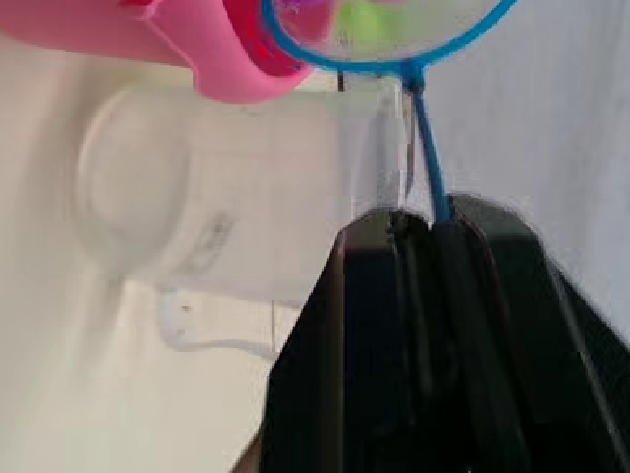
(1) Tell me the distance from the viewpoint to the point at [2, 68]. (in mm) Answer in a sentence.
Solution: Seen from the camera, the point at [2, 68] lies at a depth of 211 mm.
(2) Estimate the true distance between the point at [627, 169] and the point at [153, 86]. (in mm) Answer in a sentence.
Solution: A string stretched from the point at [627, 169] to the point at [153, 86] would measure 612 mm.
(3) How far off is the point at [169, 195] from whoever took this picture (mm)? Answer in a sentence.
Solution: The depth of the point at [169, 195] is 242 mm.
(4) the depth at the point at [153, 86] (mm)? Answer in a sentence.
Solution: The point at [153, 86] sits 254 mm from the camera.
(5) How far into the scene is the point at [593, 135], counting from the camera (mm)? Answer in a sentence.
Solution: The point at [593, 135] appears at a camera distance of 700 mm.
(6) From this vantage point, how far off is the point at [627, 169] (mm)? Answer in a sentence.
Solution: Seen from the camera, the point at [627, 169] lies at a depth of 696 mm.
